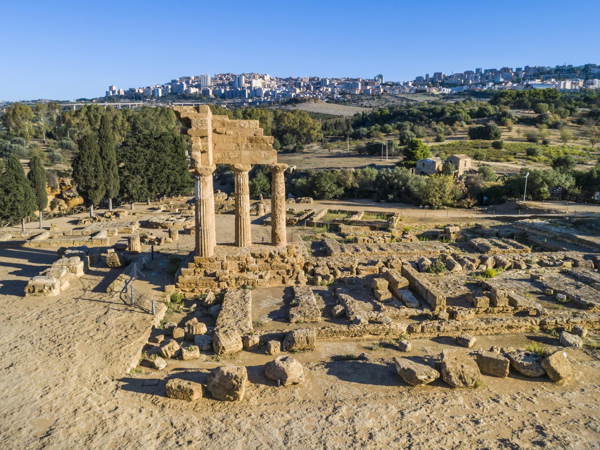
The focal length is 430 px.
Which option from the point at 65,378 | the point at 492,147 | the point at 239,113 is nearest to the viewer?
the point at 65,378

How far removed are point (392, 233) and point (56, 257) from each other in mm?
16350

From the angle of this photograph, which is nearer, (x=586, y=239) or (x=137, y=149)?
(x=586, y=239)

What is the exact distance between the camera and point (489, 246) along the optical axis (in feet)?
64.8

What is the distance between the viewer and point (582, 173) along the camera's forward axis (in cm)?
3530

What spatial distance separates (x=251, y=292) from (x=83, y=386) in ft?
19.6

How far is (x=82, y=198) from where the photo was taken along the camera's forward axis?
41.4 m

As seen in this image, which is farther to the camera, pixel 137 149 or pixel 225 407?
pixel 137 149

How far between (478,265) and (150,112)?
203 feet

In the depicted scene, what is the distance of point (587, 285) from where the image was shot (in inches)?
579

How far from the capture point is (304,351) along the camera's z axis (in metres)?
10.3

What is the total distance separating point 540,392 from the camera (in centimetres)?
851

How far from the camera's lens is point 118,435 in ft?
23.3

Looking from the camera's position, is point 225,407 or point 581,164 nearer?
point 225,407

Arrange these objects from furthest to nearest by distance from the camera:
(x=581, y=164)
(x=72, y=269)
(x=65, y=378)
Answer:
(x=581, y=164) → (x=72, y=269) → (x=65, y=378)

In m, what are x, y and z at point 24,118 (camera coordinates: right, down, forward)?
(-39.74, -15.31, 61.42)

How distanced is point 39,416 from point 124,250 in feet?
41.0

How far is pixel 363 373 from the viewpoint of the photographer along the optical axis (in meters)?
9.12

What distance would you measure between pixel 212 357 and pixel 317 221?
1753 cm

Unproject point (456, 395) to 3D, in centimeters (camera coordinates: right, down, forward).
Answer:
(305, 333, 829)

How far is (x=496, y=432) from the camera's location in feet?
23.9

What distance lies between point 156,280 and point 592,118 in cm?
7648

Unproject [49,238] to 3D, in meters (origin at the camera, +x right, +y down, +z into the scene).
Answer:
(-12.79, 0.70, 21.76)
